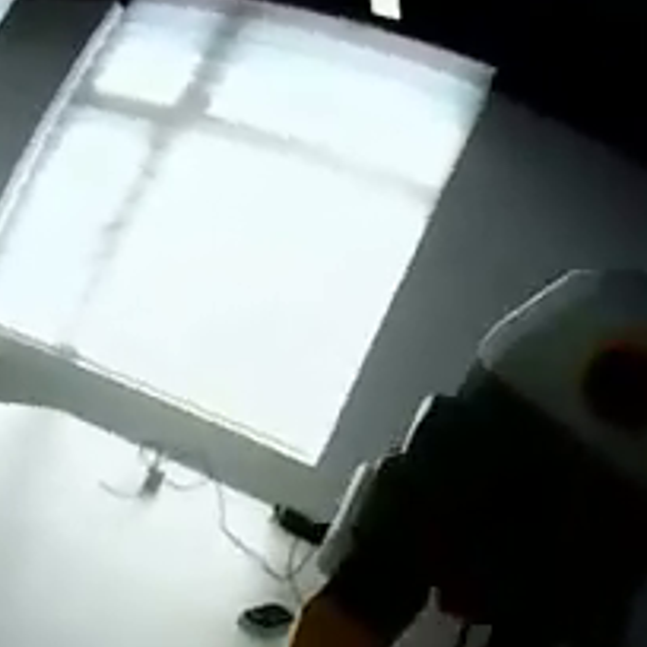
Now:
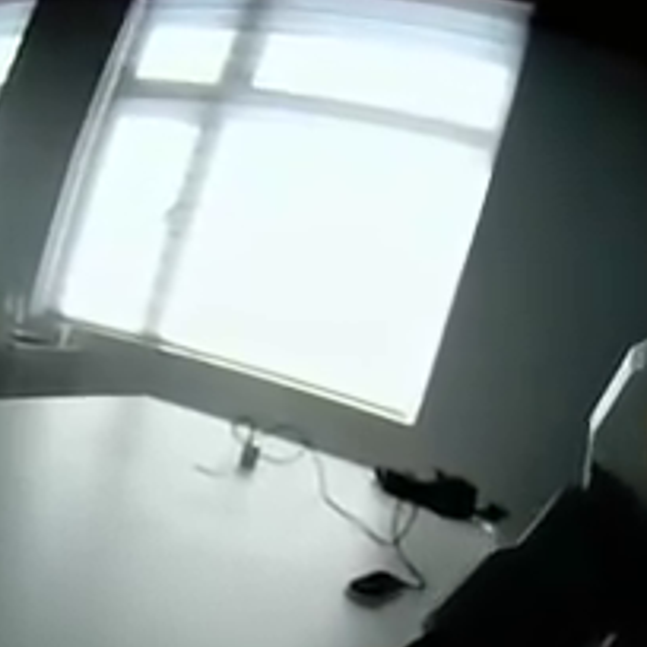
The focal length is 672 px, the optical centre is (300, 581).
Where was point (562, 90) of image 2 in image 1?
[508, 156]
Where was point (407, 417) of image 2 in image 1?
[310, 458]
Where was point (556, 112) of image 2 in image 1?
[499, 178]
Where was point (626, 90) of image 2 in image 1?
[571, 162]
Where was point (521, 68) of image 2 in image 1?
[472, 130]
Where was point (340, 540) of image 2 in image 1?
[237, 571]
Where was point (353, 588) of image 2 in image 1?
[246, 617]
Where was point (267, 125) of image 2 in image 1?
[215, 153]
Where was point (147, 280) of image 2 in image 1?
[73, 293]
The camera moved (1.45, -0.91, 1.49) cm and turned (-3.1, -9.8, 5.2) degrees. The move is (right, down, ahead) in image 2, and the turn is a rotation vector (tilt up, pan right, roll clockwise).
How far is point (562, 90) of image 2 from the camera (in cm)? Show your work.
Match in image 1: (508, 156)
Lens distortion: too large to triangulate
Depth by eye ≈ 184.8 cm
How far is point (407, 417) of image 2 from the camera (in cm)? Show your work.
Match in image 1: (310, 458)
Lens distortion: small
Without the rotation = (310, 458) rotated by (3.1, 9.8, -5.2) degrees = (414, 412)
Disparity in x = 414 − 407 = 7 px, too small to triangulate
Depth by eye ≈ 235.0 cm
